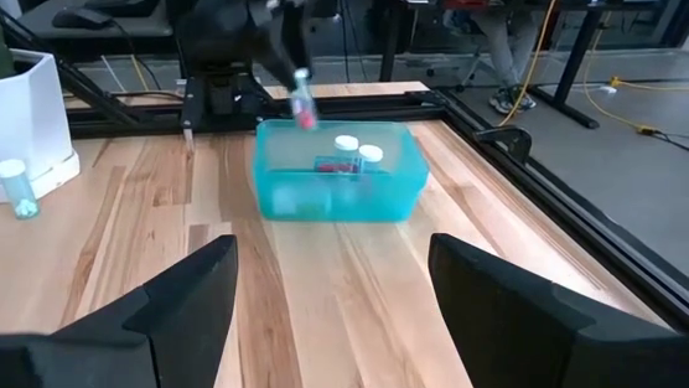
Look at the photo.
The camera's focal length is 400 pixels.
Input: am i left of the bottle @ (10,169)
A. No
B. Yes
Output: A. No
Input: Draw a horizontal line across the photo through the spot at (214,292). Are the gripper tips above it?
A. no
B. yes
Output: B. yes
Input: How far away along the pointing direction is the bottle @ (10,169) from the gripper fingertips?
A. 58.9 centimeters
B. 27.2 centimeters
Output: B. 27.2 centimeters
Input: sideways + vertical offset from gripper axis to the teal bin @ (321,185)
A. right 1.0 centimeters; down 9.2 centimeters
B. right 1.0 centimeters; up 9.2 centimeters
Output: A. right 1.0 centimeters; down 9.2 centimeters
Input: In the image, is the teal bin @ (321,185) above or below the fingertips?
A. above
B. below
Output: A. above
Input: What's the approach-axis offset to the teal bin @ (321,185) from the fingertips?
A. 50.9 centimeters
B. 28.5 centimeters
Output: B. 28.5 centimeters
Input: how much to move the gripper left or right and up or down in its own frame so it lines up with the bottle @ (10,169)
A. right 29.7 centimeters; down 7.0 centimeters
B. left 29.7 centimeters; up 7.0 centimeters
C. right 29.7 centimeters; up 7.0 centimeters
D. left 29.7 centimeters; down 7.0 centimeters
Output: D. left 29.7 centimeters; down 7.0 centimeters
